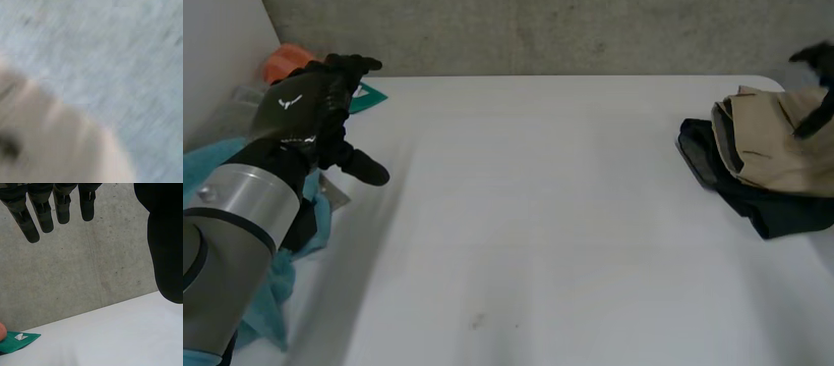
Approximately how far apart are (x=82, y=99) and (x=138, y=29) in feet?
0.506

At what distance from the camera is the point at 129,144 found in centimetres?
56.6

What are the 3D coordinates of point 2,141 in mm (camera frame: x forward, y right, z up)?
(153, -46, -26)

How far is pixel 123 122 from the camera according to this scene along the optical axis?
554 millimetres

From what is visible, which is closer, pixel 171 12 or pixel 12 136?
pixel 12 136

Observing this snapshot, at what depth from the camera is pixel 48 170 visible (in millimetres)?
159

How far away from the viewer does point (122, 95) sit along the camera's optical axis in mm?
539

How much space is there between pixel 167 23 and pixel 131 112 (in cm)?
16.2

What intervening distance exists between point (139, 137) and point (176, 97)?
0.094m

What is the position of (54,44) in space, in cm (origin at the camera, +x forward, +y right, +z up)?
(51.4, -6.4, 8.2)

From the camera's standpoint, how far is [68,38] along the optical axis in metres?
0.511

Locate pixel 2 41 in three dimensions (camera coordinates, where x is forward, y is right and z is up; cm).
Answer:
(51.3, -15.9, 9.0)

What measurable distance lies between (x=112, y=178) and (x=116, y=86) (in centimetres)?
34.8

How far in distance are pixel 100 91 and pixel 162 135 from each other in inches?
5.20

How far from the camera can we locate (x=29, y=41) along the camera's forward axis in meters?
0.513

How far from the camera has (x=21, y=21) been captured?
50.3 cm

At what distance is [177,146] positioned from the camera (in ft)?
1.851

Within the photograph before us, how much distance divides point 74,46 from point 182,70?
0.596ft

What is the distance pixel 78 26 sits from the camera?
50.4 centimetres

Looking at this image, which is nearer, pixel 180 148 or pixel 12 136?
pixel 12 136
